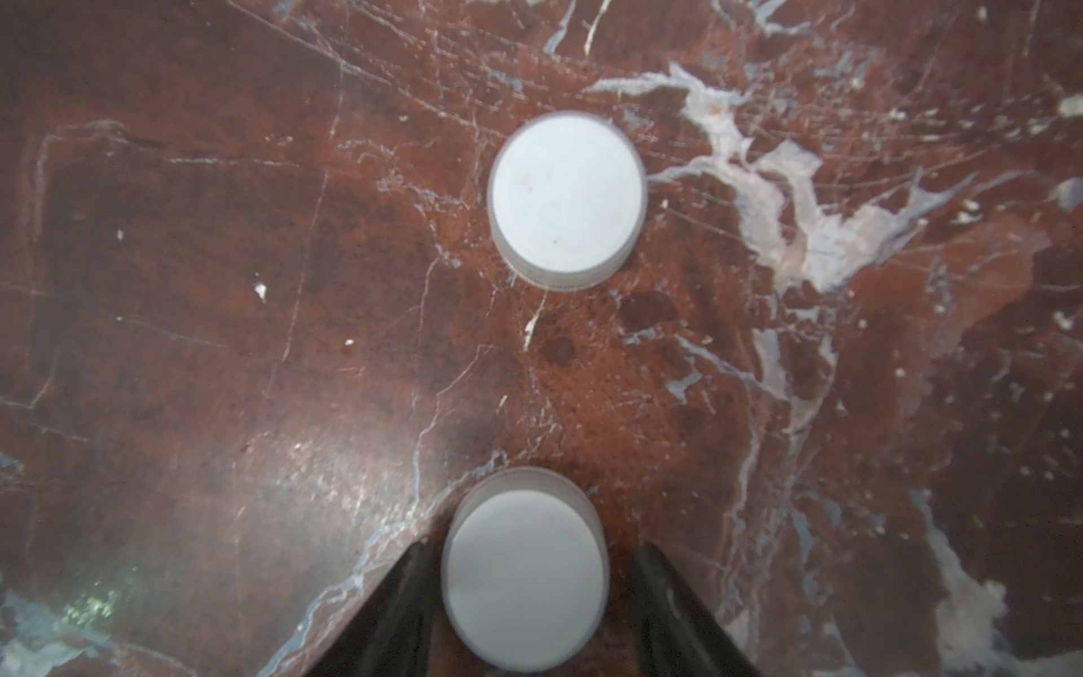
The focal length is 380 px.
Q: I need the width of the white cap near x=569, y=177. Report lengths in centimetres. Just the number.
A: 3.9
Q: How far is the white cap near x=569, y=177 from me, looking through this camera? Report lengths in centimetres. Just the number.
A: 9.6
